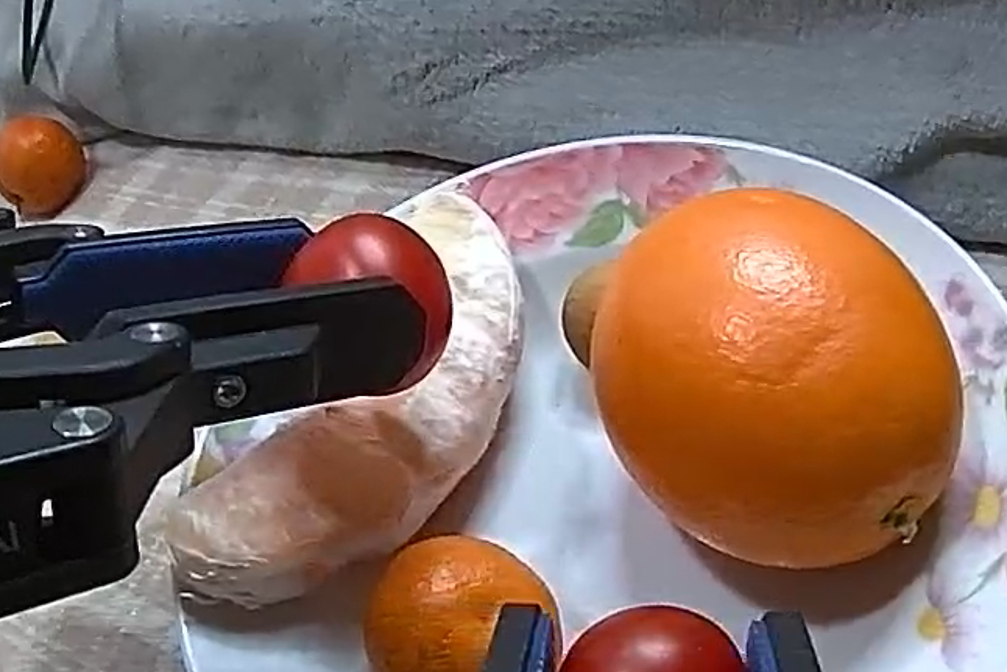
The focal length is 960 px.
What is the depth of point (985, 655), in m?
0.148
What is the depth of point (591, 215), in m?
0.234
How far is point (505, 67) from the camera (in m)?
0.262
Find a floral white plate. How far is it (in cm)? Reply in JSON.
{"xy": [1004, 535], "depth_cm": 16.3}
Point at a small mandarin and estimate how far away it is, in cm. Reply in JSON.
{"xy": [452, 619], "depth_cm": 16.3}
